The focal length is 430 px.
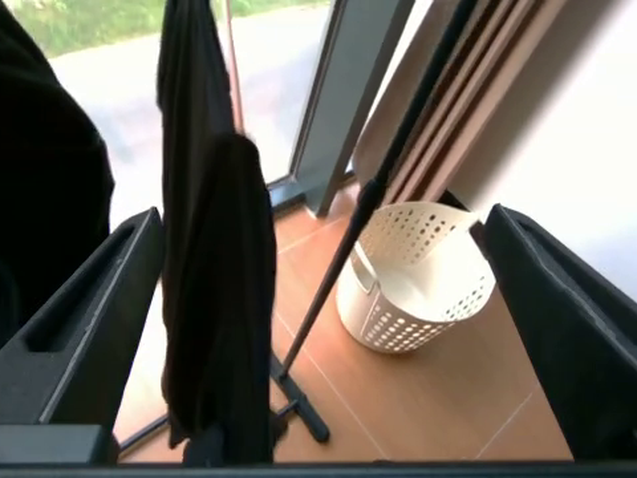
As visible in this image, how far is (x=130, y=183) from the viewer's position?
119.2cm

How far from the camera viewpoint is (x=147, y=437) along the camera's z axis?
103.6 cm

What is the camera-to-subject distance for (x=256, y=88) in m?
1.204

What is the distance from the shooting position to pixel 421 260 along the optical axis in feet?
4.735

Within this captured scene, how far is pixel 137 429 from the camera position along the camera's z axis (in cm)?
103.8

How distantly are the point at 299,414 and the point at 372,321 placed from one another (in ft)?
1.064

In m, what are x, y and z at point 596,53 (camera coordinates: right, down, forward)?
(0.711, -0.475, 1.124)

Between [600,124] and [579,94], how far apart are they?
9.8 centimetres

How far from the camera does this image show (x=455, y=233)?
4.383 feet

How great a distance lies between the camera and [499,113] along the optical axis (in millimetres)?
1391

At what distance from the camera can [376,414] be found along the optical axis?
123.6 centimetres

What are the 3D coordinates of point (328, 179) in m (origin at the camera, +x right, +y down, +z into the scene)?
(0.031, -0.201, 1.461)

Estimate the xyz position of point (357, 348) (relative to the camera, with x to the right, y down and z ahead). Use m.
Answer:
(0.119, 0.340, 1.339)

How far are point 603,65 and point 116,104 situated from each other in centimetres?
122.4

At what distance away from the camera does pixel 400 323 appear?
1.115 metres

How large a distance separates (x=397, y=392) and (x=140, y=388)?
734 millimetres

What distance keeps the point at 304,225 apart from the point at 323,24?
678 mm

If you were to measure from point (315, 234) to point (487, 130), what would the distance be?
680mm
